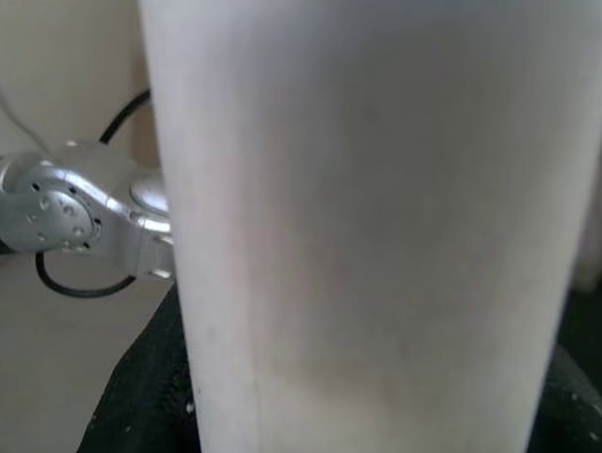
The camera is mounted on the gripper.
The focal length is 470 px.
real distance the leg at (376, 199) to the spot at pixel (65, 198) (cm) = 25.2
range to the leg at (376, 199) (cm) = 4.7
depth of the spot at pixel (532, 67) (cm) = 4.3
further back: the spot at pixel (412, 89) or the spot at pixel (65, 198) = spot at pixel (65, 198)
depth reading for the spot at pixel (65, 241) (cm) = 26.8
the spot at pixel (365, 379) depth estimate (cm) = 5.4
